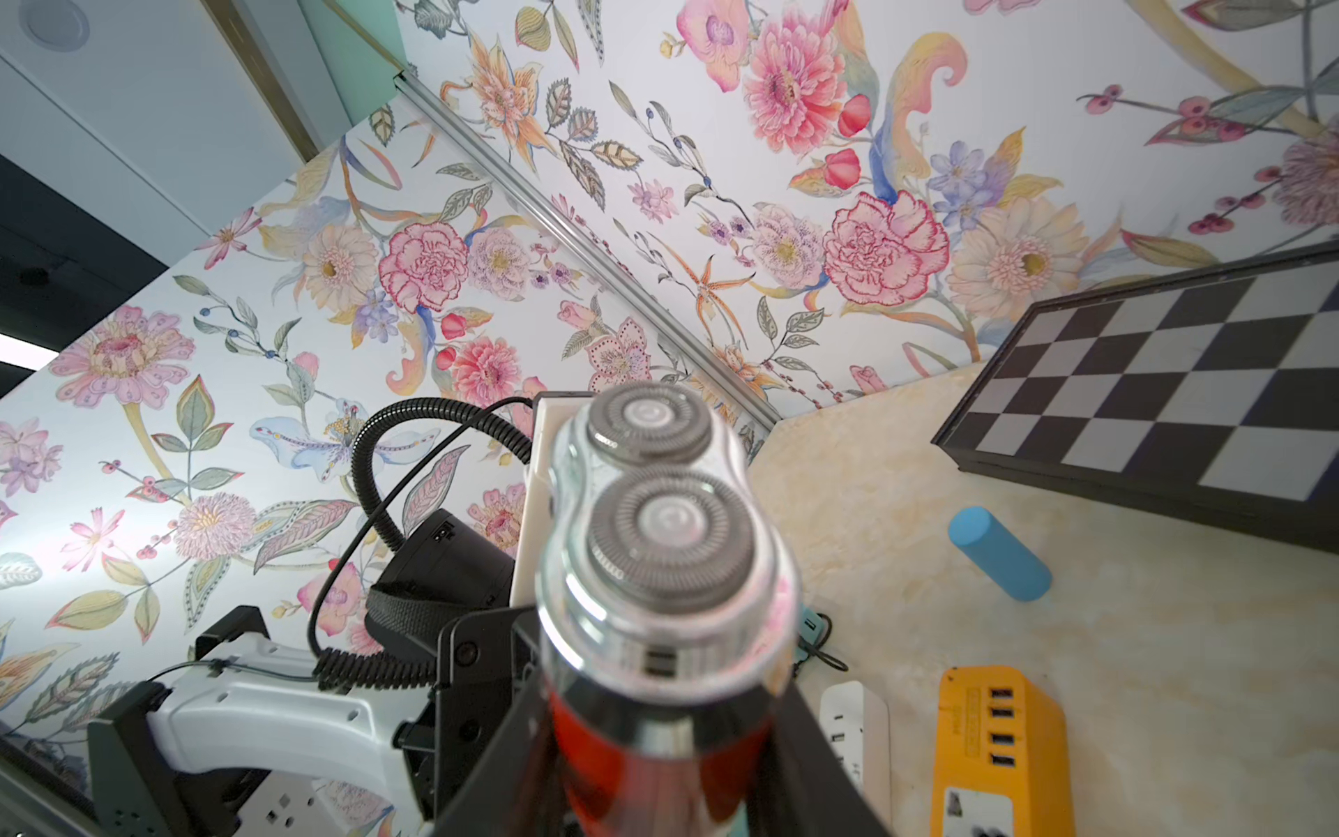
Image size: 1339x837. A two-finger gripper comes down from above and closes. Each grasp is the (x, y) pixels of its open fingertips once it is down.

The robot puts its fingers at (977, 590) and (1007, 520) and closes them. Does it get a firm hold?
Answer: Yes

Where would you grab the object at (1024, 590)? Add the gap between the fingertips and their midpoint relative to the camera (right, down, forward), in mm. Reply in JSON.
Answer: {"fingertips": [[968, 580], [1031, 528]], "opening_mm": 51, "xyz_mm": [232, 96, 314]}

